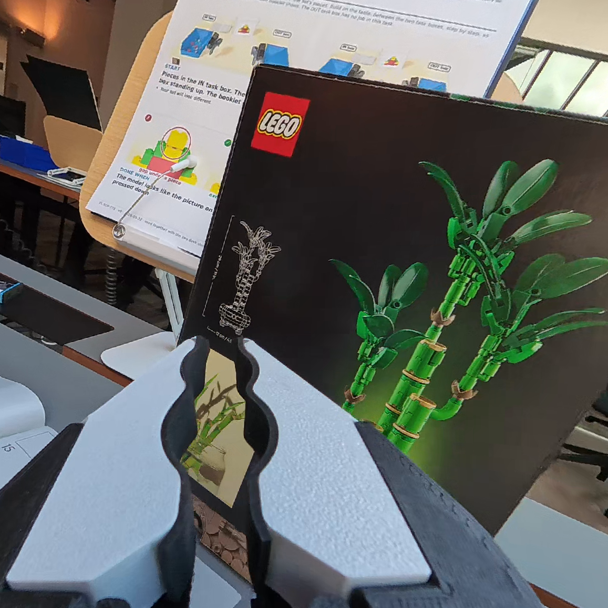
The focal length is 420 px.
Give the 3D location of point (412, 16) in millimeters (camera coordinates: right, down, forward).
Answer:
(76, -216, 396)

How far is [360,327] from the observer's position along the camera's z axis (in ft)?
0.680

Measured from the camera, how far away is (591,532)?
0.465m

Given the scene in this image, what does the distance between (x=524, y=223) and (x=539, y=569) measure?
330 mm

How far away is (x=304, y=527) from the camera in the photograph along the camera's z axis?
2.65 inches

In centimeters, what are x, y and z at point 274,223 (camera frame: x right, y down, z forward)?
(-1.7, -3.8, 22.5)

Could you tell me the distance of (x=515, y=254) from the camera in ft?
0.606

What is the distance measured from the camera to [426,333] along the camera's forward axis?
0.644ft

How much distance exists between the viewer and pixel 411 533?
2.73 inches

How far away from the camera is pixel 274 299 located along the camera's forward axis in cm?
22.4

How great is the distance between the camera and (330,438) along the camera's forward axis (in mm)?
90

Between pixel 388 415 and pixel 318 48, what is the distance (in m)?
0.327

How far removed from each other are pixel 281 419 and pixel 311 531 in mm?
30

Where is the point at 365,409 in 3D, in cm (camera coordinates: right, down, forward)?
(2.8, 5.3, 20.6)

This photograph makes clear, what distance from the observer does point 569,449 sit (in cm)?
285.4
